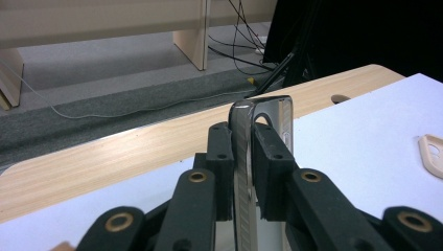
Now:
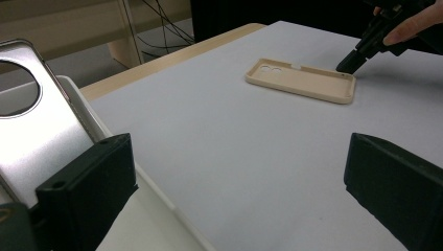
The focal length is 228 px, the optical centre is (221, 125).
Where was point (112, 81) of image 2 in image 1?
hidden
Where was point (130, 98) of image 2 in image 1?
hidden
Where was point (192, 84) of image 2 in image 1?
[347, 149]
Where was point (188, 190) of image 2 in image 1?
out of view
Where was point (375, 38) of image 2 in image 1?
out of view
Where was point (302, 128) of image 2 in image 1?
out of view
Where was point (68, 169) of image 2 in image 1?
on the gripper
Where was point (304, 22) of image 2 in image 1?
[405, 62]
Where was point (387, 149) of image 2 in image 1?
on the gripper
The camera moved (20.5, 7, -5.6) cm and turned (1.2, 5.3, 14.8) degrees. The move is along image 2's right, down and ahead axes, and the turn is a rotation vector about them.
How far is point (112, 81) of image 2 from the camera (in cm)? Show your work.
Match in image 1: hidden, so can't triangulate
Depth by eye ≈ 45.8 cm
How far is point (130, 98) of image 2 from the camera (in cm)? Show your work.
Match in image 1: hidden, so can't triangulate
Depth by eye ≈ 36.7 cm
